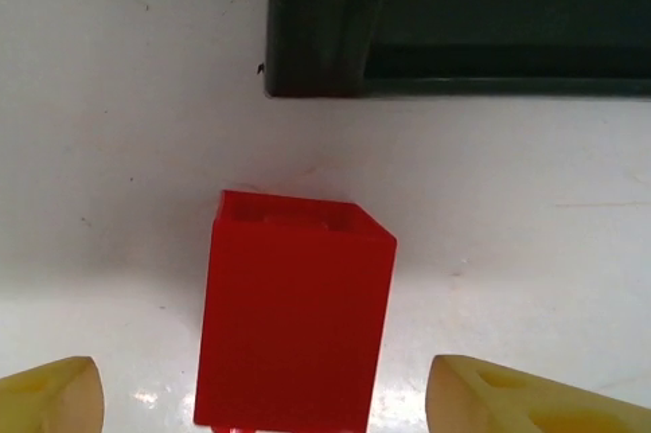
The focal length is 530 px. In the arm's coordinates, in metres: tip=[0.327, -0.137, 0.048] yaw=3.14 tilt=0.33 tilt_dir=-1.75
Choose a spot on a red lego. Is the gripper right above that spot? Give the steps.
Red lego: at (300, 268)
Spot straight below the gripper: (263, 384)
Error right in the image ≈ 0.007 m
Error up in the image ≈ 0.021 m
Image right, in the arm's axes = (cos(yaw), sin(yaw)) = (cos(3.14), sin(3.14)) = (-1.000, 0.002)
Image up, in the arm's axes = (-sin(yaw), cos(yaw)) = (-0.002, -1.000)
Move = error right × image right + error up × image up = 0.007 × (-1.000, 0.002) + 0.021 × (-0.002, -1.000) = (-0.007, -0.021) m
Target = tip + move = (0.327, -0.137) + (-0.007, -0.021) = (0.320, -0.158) m
Distance to move = √((-0.007)² + (-0.021)²) = 0.022 m
Lined up (within 0.02 m)? 0.022 ≥ 0.02, so no
